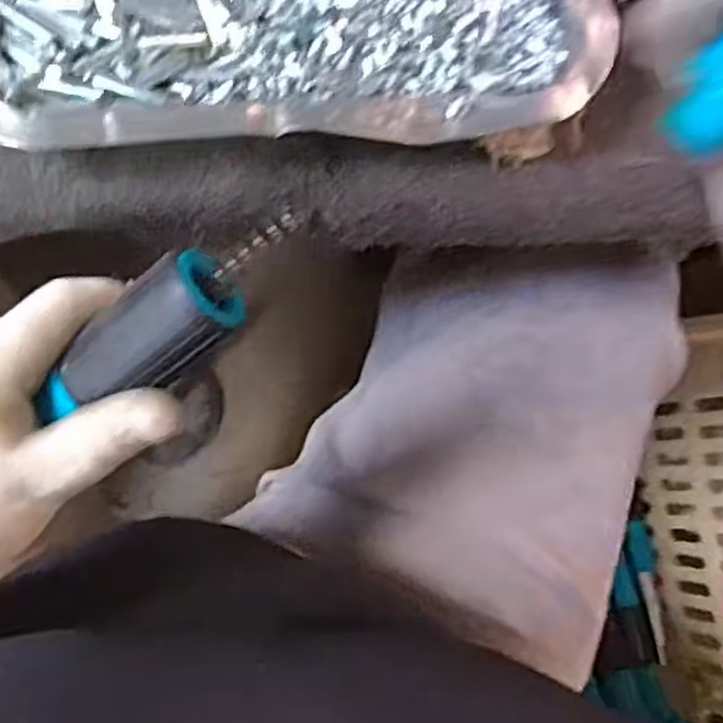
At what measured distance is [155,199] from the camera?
0.28 metres

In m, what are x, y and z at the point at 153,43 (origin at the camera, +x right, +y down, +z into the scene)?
(-0.082, -0.121, 0.274)

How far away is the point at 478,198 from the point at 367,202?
4.7 cm

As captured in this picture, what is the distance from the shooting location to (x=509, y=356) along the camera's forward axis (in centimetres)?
46.4

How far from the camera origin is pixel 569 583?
444 millimetres

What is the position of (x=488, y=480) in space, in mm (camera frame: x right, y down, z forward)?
(63, 67, 446)

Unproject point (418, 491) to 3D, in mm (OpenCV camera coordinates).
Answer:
(26, 78, 459)

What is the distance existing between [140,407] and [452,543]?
0.26 m

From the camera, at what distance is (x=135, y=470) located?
2.585 ft

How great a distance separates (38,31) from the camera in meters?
0.26

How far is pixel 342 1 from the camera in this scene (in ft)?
0.98

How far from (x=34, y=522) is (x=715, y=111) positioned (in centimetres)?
24.1

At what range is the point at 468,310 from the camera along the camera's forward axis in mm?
511

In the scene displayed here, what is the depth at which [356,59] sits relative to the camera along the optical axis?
0.991 ft

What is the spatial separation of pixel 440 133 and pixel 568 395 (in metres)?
0.20

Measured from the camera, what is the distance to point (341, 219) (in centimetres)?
31.2
